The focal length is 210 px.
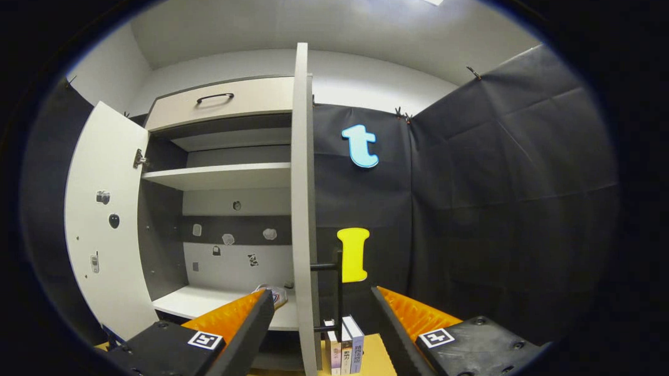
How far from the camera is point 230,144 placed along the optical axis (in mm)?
652

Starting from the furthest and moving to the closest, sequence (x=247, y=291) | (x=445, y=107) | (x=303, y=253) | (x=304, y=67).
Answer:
(x=445, y=107), (x=247, y=291), (x=304, y=67), (x=303, y=253)

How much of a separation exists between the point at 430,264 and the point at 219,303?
0.938 metres

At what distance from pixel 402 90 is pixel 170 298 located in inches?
75.29

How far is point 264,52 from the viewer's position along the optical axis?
121.0 centimetres

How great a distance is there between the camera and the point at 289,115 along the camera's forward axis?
0.479 metres

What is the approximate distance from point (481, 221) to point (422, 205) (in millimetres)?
374

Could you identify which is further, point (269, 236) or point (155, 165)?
point (269, 236)

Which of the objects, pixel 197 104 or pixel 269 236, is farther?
pixel 269 236

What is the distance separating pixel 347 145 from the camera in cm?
105.4

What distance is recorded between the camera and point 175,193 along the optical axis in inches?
23.08

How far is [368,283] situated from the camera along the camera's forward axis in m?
0.910

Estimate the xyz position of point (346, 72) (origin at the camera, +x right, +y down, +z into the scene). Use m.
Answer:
(0.105, -0.997, 1.284)

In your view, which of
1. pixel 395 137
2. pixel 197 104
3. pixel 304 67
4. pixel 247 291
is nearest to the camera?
pixel 304 67

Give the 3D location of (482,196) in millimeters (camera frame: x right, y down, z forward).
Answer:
(603, 27, 656)

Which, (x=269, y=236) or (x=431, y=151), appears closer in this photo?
(x=269, y=236)

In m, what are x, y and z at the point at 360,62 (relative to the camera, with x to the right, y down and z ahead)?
(0.238, -1.197, 1.360)

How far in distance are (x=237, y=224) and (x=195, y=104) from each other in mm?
498

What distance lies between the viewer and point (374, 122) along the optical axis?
1145 mm

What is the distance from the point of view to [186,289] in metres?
0.504

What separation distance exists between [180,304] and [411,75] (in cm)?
222.3

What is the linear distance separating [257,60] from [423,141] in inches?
53.32

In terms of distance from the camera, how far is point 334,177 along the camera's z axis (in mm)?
995
